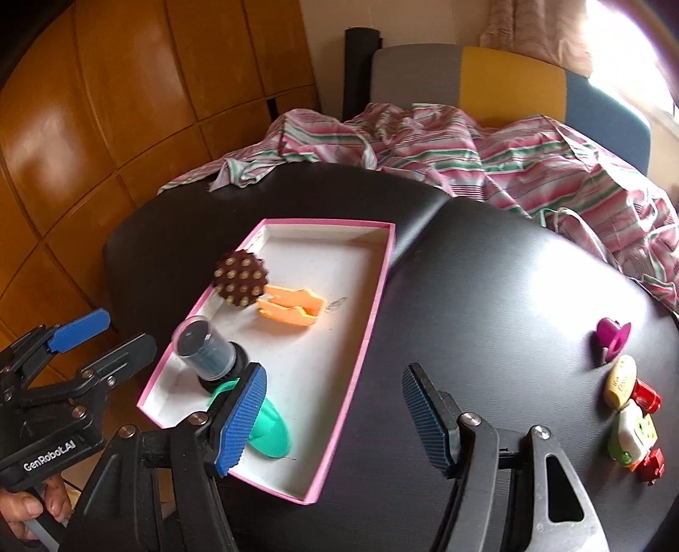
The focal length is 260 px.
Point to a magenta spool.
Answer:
(610,338)

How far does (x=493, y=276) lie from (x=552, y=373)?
14.0cm

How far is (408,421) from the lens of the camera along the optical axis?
192 mm

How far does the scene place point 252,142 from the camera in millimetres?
1044

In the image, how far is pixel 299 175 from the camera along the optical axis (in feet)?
1.77

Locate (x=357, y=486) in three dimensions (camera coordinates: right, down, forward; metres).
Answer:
(0.018, 0.147, 0.163)

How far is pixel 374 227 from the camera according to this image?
1.029 ft

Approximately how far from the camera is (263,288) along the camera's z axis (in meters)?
0.28

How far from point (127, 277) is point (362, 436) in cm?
51.9

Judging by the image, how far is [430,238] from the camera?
33.6cm

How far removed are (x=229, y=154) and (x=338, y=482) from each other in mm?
960

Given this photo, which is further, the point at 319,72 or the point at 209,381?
the point at 319,72

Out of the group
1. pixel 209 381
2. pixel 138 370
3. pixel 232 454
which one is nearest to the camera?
pixel 232 454

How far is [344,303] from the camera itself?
0.891ft

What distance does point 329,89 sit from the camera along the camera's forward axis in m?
1.14

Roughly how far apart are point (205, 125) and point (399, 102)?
0.79 metres

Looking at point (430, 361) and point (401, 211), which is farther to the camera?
point (401, 211)

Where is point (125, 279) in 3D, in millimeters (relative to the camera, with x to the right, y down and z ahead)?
(-425, -35, 408)

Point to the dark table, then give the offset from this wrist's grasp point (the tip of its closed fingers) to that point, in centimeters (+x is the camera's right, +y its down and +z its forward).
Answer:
(488,297), offset (17.4, -3.5, 13.0)
